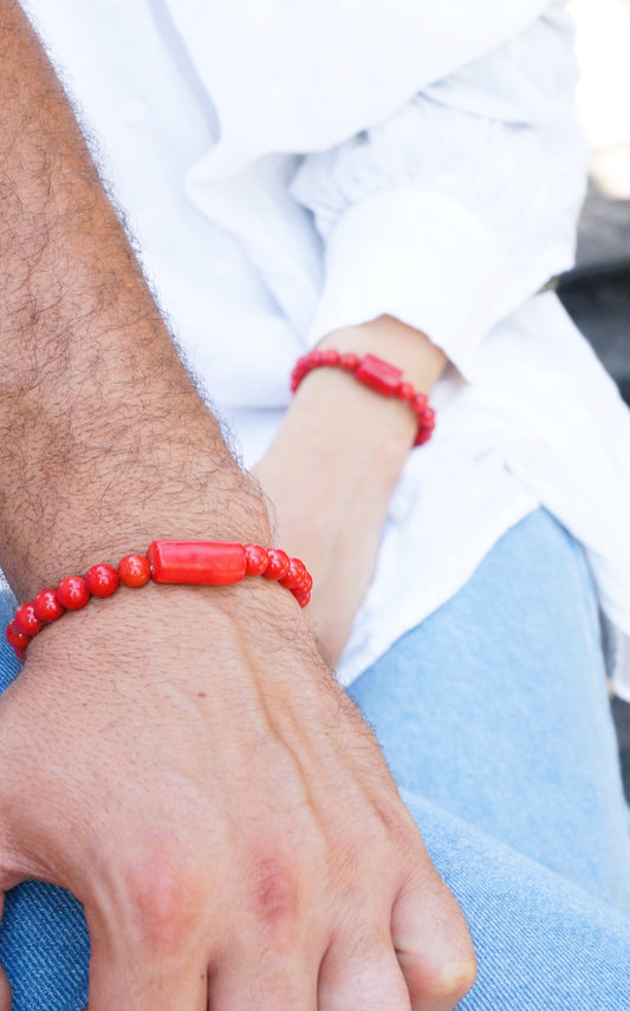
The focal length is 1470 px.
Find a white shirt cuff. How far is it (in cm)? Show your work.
Location: (416, 269)
Edge pixels: (326, 253), (515, 291)
Size in pixels = √((515 - 326)² + (291 - 253)²) = 193 px
True size ≈ 7.2 cm
Distance = focal length × true size / size in pixels = 1470 × 7.2 / 193 = 54.8 cm
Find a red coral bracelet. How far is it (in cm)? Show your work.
Location: (371, 379)
Edge pixels: (305, 354), (434, 412)
Size in pixels = √((434 - 305)² + (412 - 354)²) = 141 px
True size ≈ 5.0 cm
Distance = focal length × true size / size in pixels = 1470 × 5.0 / 141 = 52.1 cm
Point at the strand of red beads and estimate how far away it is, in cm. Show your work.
Location: (160, 572)
Edge pixels: (15, 612), (299, 560)
Size in pixels = √((299 - 15)² + (612 - 560)²) = 289 px
True size ≈ 7.7 cm
Distance = focal length × true size / size in pixels = 1470 × 7.7 / 289 = 39.2 cm
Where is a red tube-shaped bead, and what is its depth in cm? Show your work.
Location: (196, 562)
Edge pixels: (148, 559), (245, 565)
Size in pixels = √((245 - 148)² + (565 - 559)²) = 97 px
True size ≈ 2.6 cm
Distance = focal length × true size / size in pixels = 1470 × 2.6 / 97 = 39.4 cm
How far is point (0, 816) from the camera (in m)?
0.36
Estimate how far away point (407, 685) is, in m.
0.50
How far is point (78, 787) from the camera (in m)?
0.36
